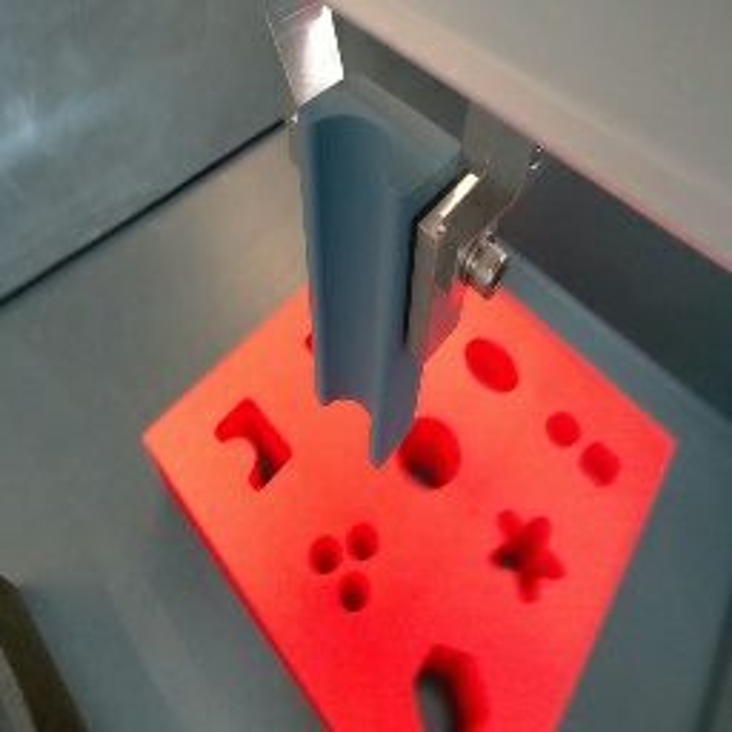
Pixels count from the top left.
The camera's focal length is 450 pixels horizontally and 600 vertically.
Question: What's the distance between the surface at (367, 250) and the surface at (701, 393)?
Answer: The distance is about 35.2 centimetres.

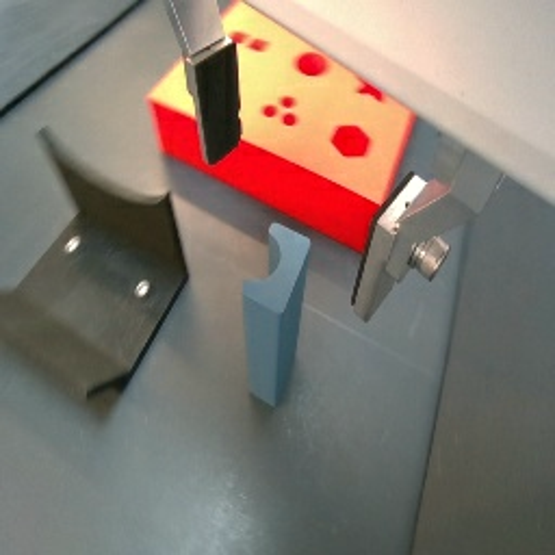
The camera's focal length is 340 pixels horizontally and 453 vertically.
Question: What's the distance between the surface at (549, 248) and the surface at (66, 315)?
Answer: The distance is about 36.3 centimetres.

